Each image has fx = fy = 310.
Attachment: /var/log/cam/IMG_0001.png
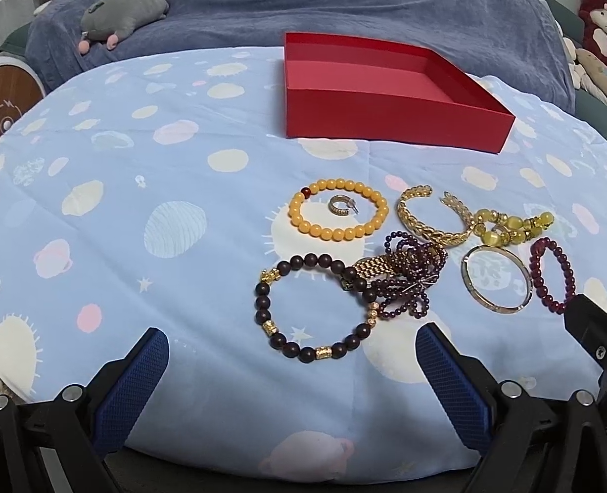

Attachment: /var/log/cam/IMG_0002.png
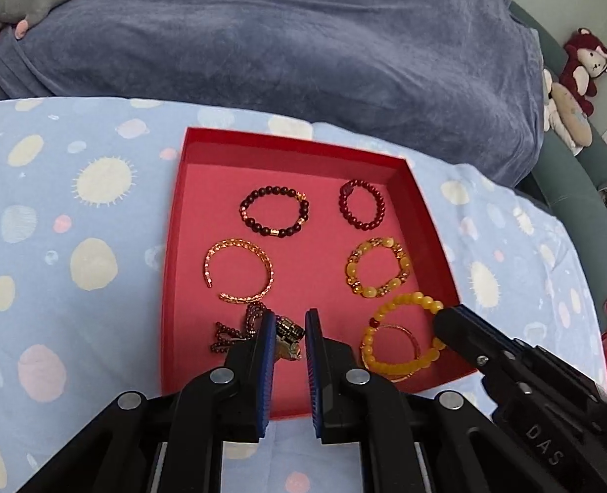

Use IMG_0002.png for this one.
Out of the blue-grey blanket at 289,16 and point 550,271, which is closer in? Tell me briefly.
Should be point 550,271.
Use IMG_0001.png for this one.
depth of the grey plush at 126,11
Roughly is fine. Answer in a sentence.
The camera is 721 mm from the grey plush at 126,11.
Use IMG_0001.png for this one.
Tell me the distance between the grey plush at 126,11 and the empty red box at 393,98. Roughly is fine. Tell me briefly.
Just about 1138 mm.
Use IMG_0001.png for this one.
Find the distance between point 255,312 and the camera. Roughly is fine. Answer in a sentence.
It's about 158 mm away.
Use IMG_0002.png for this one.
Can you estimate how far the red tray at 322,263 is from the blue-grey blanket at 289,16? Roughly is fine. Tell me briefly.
Approximately 789 mm.
